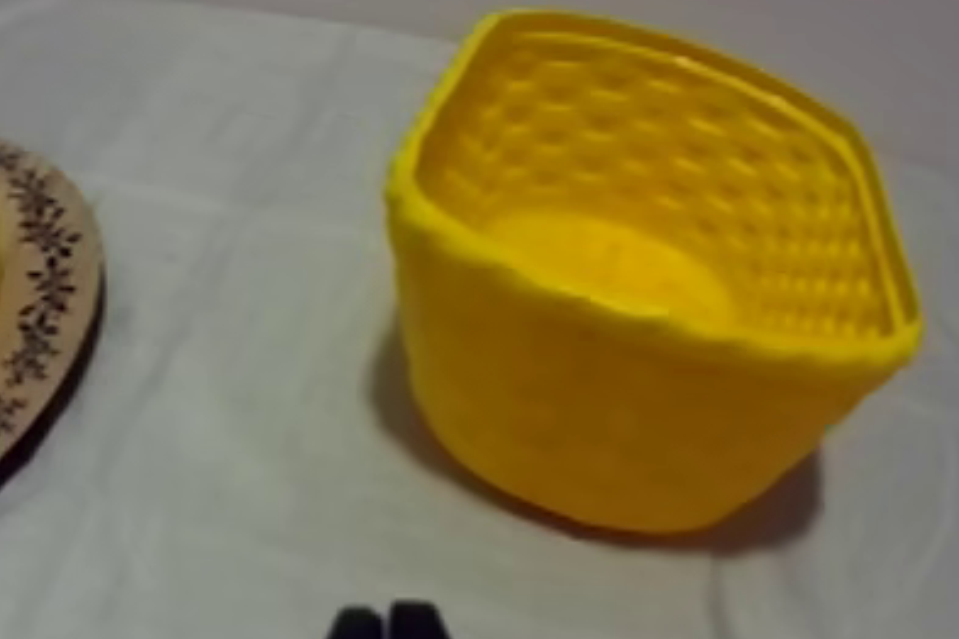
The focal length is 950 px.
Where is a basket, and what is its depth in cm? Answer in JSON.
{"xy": [642, 364], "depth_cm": 26.2}
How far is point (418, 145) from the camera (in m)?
0.300
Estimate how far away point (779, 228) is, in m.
0.409
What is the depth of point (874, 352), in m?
0.260
